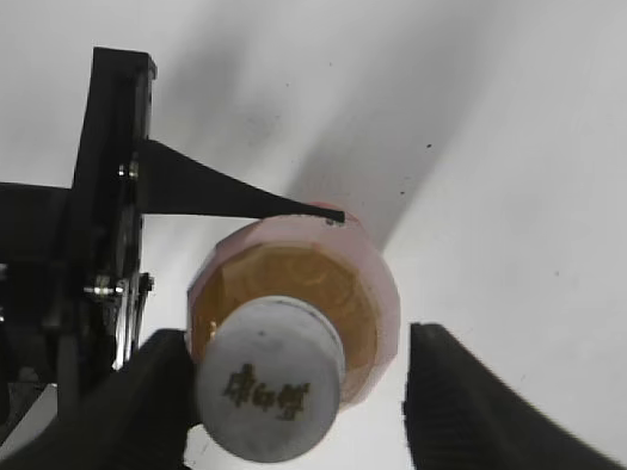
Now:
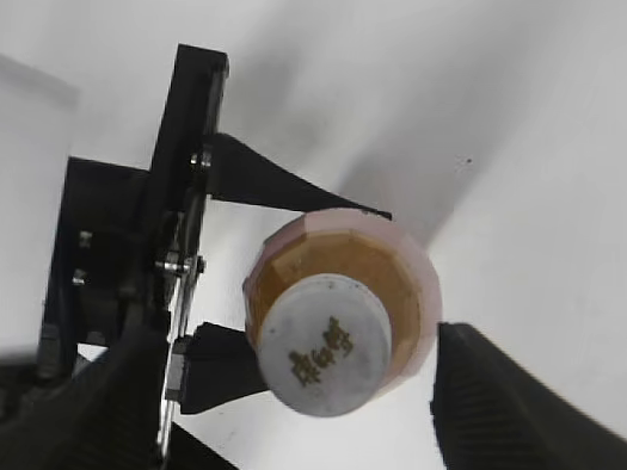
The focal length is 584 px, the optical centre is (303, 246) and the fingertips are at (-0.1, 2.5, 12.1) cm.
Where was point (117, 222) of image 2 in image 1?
[38, 248]
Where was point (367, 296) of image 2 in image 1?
[314, 325]
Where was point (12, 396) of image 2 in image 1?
out of view
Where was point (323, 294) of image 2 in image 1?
[264, 326]
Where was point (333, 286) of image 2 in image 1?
[279, 316]
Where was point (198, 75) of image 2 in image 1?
[119, 79]
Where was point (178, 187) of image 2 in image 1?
[107, 202]
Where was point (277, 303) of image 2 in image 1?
[218, 333]
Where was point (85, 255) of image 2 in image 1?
[2, 289]
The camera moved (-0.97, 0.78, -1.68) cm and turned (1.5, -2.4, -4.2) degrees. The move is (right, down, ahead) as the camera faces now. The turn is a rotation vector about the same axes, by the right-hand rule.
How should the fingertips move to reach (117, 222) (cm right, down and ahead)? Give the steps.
In image 1: (38, 248)
Lens distortion: small
Without the rotation = (38, 248) rotated by (-1.5, 2.4, 4.2) degrees = (67, 245)
Parallax in x = 67 - 117 = -50 px
Pixels from centre = 67 - 303 = -236 px
Depth = (focal length · move right - pixels from centre · move ahead) / parallax = (584 · (-0.97) - (-236) · (-1.68)) / (-50) = (-566.48 - 396.48) / (-50) = -962.96 / (-50) = 19.3 cm
Right of the camera = (x - centre x) · depth / focal length = (117 - 303) · 19.3 / 584 = -6.1 cm
Down from the camera = (y - centre y) · depth / focal length = (222 - 246) · 19.3 / 584 = -0.8 cm
From the fingertips = (right, down, depth) - fingertips = (-6.1, -0.8, 19.3) - (-0.1, 2.5, 12.1) = (-6.0, -3.3, 7.2) cm
Between the fingers? no
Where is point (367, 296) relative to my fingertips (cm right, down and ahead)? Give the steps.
In image 1: (314, 325)
Lens distortion: small
Without the rotation = (314, 325) rotated by (-1.5, 2.4, 4.2) degrees = (332, 342)
Parallax in y = 342 - 296 = 46 px
Pixels from centre = 342 - 246 = 96 px
Depth = (focal length · move down - pixels from centre · move ahead) / parallax = (584 · 0.78 - 96 · (-1.68)) / 46 = (455.52 - (-161.28)) / 46 = 616.8 / 46 = 13.4 cm
Right of the camera = (x - centre x) · depth / focal length = (367 - 303) · 13.4 / 584 = 1.5 cm
Down from the camera = (y - centre y) · depth / focal length = (296 - 246) · 13.4 / 584 = 1.1 cm
From the fingertips = (right, down, depth) - fingertips = (1.5, 1.1, 13.4) - (-0.1, 2.5, 12.1) = (1.6, -1.4, 1.3) cm
Between the fingers? no
